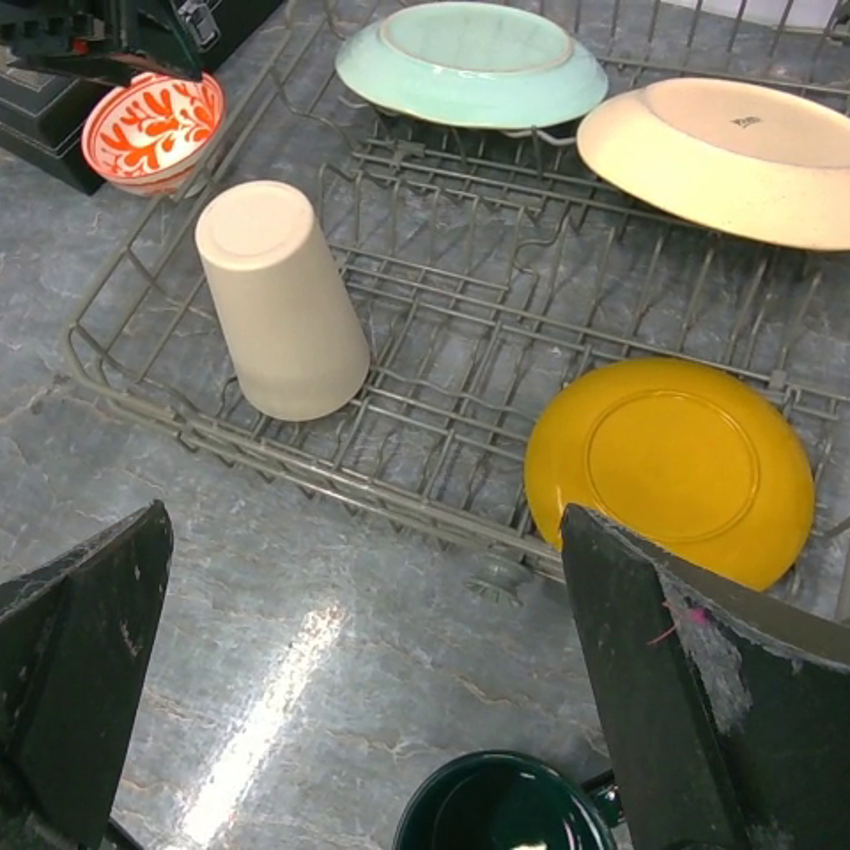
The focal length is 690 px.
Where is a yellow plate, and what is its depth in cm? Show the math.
Location: (663, 443)
Endpoints: (531, 436), (814, 495)
Size in pixels = √((814 - 531)² + (495 - 436)²) = 289 px
True size ≈ 14.8 cm
Depth = focal length × true size / size in pixels = 690 × 14.8 / 289 = 35.3 cm
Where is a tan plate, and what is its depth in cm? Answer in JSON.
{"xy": [749, 160], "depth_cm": 35.5}
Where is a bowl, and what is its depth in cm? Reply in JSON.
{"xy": [151, 128], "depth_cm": 56.5}
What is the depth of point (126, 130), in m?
0.557
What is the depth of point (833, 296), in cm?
42.5
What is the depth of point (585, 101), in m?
0.461
